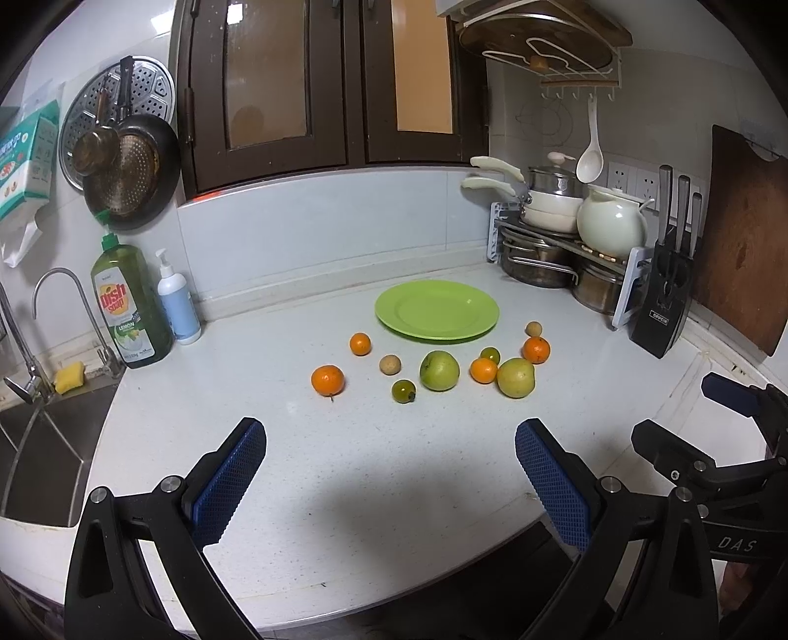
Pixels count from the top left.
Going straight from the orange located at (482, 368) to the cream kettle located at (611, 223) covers 0.380m.
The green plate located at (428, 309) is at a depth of 0.561m.
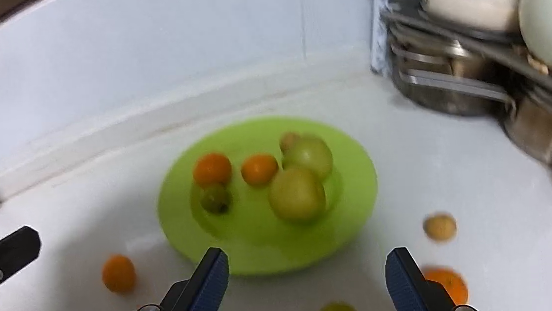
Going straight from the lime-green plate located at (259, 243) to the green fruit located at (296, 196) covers 0.053m.
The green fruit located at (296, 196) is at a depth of 0.250m.
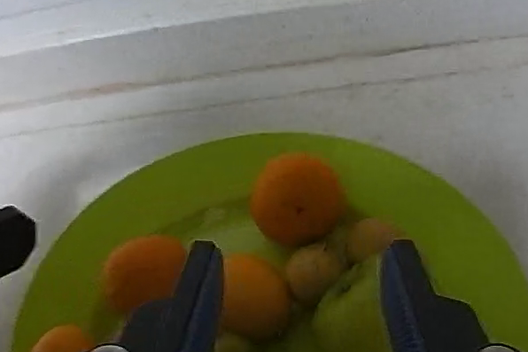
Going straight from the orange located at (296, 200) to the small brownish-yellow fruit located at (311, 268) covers 0.030m.
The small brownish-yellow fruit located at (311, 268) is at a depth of 0.217m.
